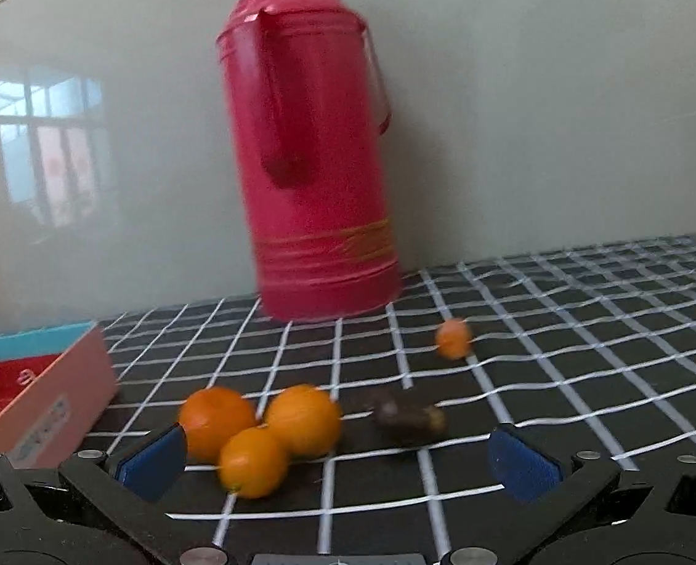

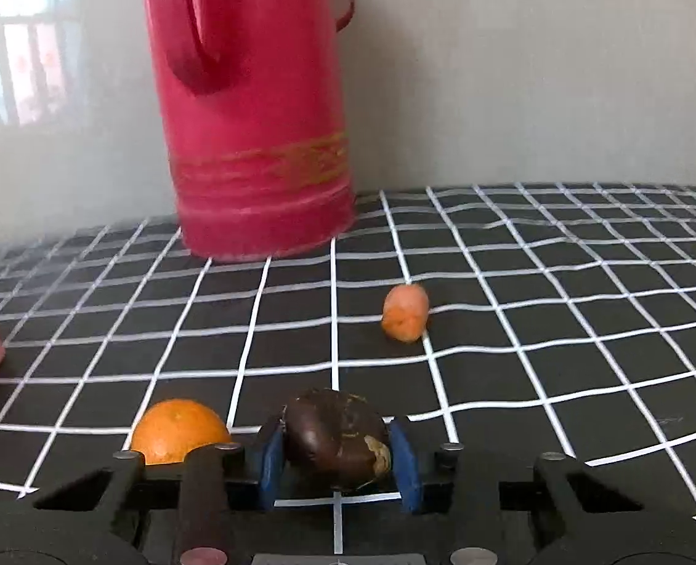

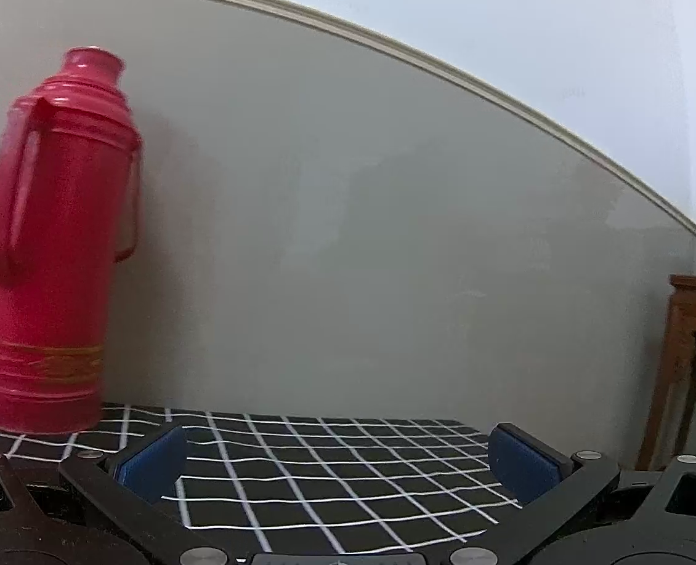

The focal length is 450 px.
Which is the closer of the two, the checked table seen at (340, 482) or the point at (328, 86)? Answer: the checked table seen at (340, 482)
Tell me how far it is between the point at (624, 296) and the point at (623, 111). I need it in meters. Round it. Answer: 0.45 meters
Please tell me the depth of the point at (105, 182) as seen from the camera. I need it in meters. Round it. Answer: 0.36 meters
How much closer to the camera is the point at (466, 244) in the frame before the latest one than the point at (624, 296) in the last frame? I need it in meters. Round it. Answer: 0.56 meters
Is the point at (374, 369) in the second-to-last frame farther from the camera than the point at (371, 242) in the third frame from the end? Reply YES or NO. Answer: NO
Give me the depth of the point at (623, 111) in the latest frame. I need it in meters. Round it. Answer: 0.91 meters
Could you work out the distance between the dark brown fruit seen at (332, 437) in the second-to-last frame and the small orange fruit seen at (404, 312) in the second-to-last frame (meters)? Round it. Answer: 0.11 meters
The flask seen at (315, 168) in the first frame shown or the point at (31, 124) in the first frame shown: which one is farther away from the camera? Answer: the point at (31, 124) in the first frame shown
